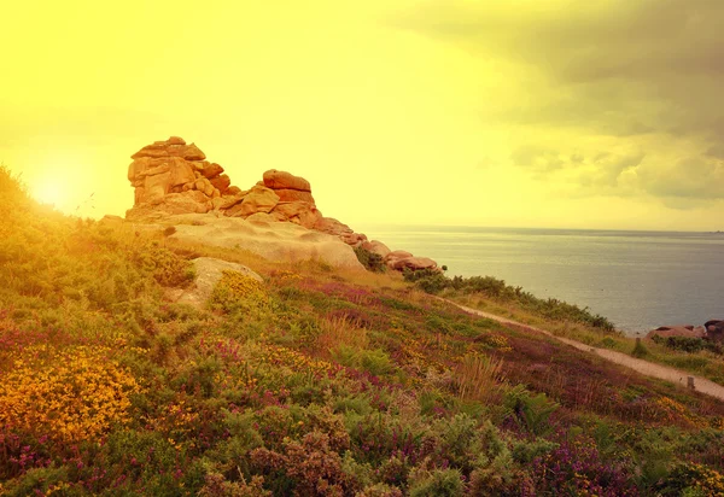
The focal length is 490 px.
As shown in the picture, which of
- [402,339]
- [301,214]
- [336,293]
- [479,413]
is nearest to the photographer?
[479,413]

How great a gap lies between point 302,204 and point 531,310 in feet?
87.0

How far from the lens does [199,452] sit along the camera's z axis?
5.30 metres

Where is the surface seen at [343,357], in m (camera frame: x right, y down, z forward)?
(-0.36, 2.11, 9.41)

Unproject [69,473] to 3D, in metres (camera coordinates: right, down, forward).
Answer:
(-2.79, 2.15, 4.64)

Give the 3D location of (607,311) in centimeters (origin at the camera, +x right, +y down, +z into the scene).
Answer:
(2663, 687, 5272)

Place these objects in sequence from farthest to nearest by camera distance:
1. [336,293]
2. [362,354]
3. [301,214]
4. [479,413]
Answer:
[301,214]
[336,293]
[362,354]
[479,413]

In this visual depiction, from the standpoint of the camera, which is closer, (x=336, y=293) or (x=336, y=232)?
(x=336, y=293)

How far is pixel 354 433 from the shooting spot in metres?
5.70

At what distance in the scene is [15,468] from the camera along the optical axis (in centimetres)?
462

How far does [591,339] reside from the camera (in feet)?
92.9

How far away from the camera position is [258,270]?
62.2ft

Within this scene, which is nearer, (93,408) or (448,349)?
(93,408)

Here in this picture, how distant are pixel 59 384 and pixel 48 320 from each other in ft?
10.4

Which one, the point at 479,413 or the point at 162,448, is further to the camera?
the point at 479,413

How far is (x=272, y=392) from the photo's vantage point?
6559mm

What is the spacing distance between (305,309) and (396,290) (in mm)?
13392

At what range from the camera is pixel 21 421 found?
5117 millimetres

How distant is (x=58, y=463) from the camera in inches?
190

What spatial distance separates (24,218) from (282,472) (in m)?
10.7

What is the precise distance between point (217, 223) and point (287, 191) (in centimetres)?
1732

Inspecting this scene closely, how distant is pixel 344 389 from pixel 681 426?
9885 mm

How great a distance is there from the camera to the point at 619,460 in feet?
22.3
